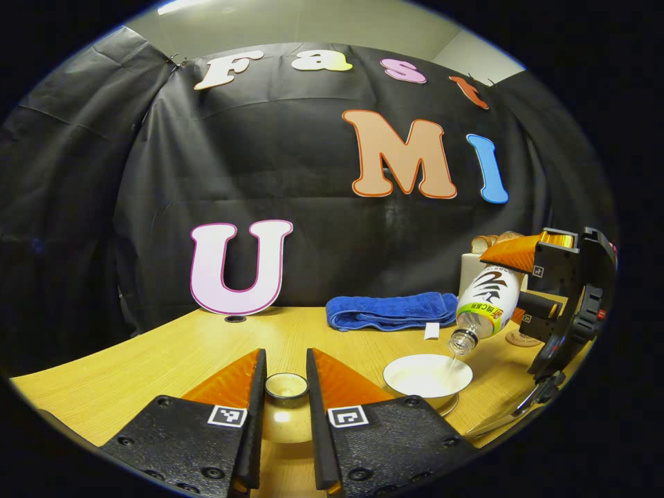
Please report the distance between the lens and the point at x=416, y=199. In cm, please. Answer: It's about 64.7 cm away.
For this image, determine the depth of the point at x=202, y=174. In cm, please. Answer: 59.7 cm, roughly.
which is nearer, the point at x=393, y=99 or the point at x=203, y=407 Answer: The point at x=203, y=407 sits closer.
